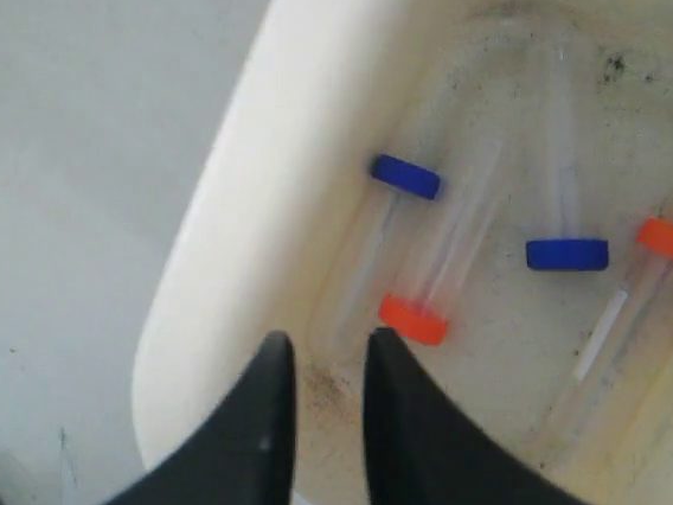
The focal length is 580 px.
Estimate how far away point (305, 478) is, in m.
0.257
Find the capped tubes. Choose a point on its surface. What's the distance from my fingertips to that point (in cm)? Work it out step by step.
Where the fingertips would meet: at (326, 372), depth ≈ 12.0 cm
Capped tubes: at (566, 253), depth ≈ 27.4 cm
Forward = object depth - fingertip depth = 27.4 - 12.0 = 15.4 cm
Right of the fingertips ≈ 11.1 cm
Down from the fingertips ≈ -1.5 cm
Straight-line distance = √(forward² + right² + down²) = √(15.4² + 11.1² + (-1.5)²) = 19.0 cm
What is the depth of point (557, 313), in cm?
28.7
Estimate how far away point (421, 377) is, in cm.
9.7
